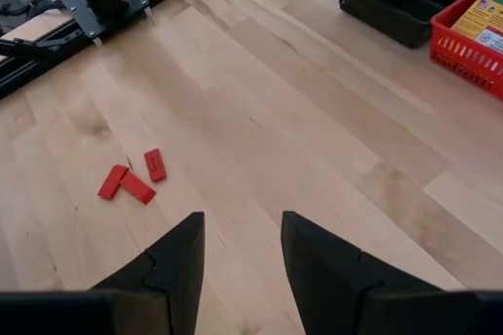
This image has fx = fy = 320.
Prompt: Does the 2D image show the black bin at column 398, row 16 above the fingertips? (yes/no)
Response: Yes.

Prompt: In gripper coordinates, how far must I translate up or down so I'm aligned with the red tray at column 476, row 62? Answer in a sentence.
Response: The up/down move of the end effector in its own frame that lines it up with the red tray at column 476, row 62 is 4.7 centimeters up.

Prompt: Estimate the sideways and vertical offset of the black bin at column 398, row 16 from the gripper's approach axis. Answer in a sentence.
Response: The gripper should go 21.8 centimeters right and 10.0 centimeters up.

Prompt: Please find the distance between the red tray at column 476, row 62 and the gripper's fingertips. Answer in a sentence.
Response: Distance is 39.9 centimeters.

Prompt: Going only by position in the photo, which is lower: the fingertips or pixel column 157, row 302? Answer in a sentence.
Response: In the photo, pixel column 157, row 302 appears lower than the fingertips.

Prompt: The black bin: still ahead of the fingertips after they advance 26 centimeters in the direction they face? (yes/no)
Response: yes

